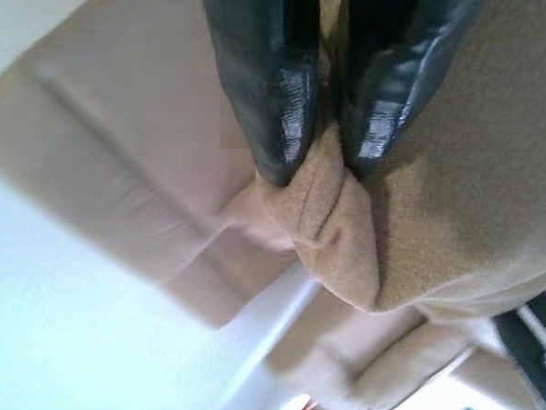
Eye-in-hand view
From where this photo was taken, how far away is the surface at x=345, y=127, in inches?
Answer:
2.8
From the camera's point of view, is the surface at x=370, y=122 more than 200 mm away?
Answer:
No
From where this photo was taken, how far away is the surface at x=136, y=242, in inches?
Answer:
35.2
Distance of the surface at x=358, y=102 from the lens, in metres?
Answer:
0.065
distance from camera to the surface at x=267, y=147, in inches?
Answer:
2.8
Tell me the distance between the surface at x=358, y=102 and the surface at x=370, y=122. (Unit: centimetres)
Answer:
0.4
